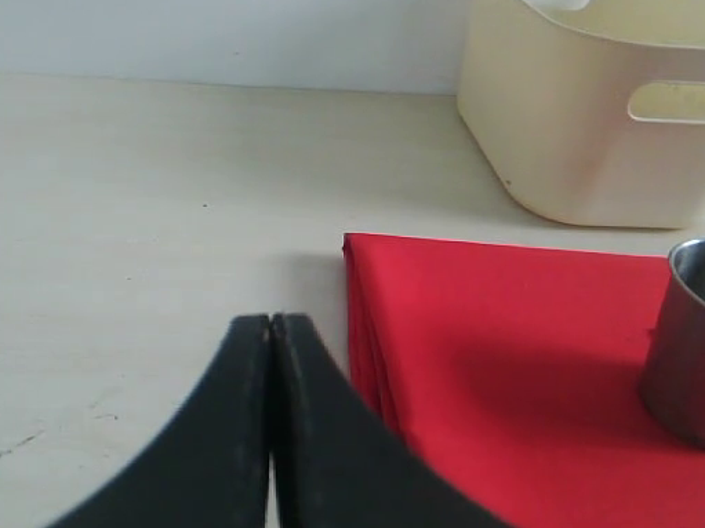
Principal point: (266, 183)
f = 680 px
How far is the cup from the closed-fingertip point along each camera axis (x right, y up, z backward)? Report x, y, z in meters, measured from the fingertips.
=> (0.179, -0.055, -0.183)
